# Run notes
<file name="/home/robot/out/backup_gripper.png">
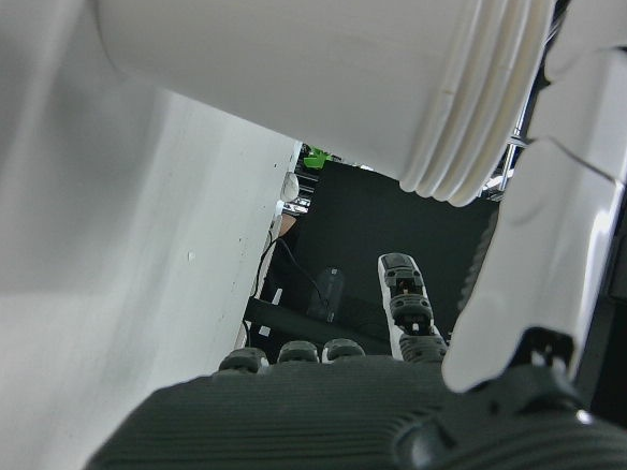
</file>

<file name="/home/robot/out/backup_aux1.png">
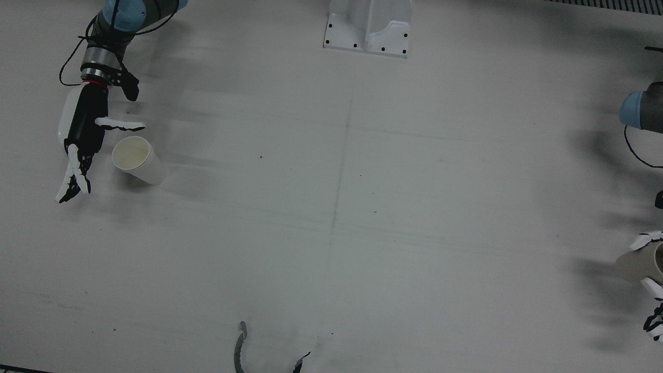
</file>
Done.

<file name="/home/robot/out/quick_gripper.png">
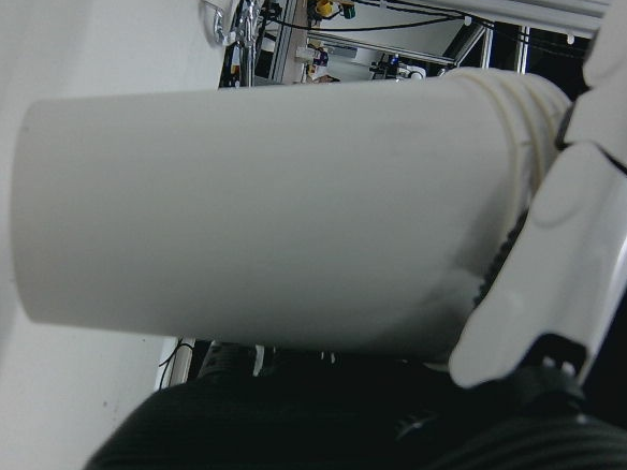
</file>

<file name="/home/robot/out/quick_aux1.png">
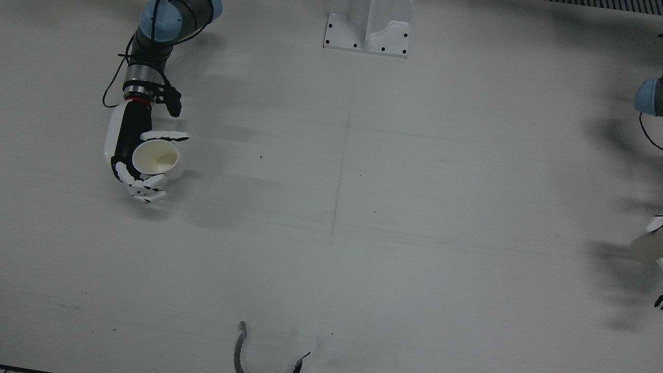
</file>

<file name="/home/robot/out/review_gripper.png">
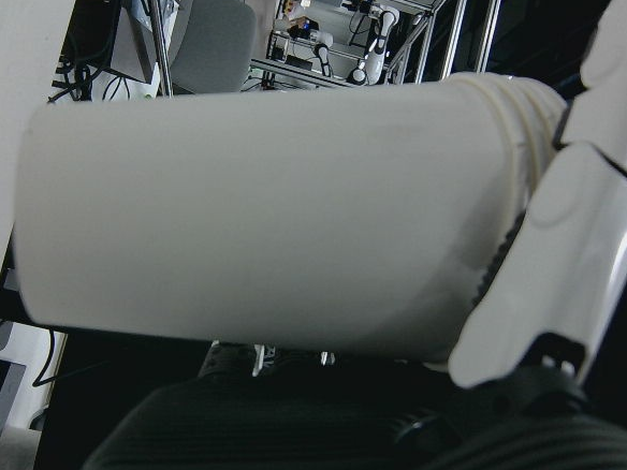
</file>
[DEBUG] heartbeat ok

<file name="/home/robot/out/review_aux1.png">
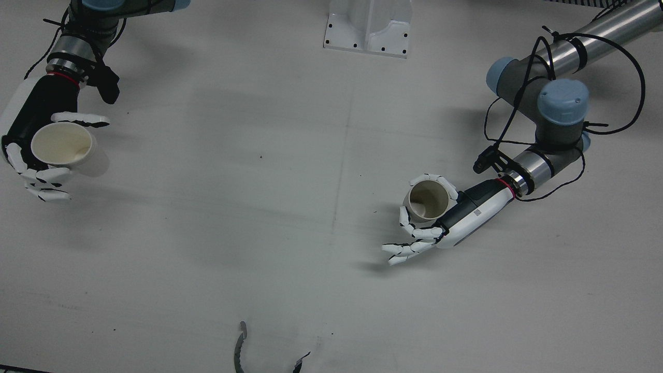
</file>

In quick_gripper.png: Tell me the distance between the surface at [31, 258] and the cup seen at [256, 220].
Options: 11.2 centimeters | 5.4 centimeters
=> 5.4 centimeters
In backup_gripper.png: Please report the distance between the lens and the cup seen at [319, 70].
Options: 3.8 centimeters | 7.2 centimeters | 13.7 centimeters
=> 13.7 centimeters
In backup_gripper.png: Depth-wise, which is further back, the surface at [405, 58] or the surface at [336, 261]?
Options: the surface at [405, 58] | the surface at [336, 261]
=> the surface at [336, 261]
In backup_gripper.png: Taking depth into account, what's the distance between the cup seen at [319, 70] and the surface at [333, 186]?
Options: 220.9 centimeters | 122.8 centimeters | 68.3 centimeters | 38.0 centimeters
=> 68.3 centimeters
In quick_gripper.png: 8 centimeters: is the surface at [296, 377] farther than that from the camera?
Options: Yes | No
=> Yes
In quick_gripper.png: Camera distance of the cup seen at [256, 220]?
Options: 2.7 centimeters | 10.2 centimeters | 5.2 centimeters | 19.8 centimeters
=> 10.2 centimeters
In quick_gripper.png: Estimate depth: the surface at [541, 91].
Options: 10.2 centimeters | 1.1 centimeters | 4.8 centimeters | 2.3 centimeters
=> 10.2 centimeters
